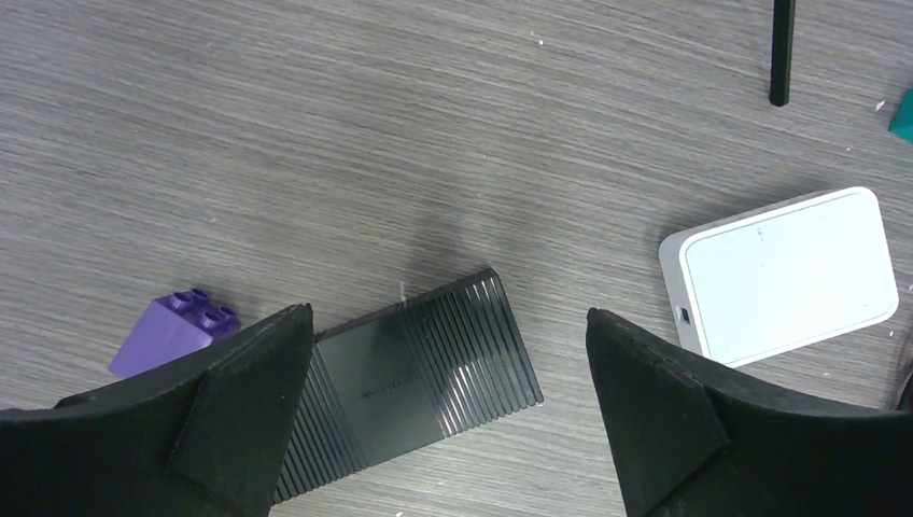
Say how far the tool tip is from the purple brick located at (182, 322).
The gap is 5.1in.

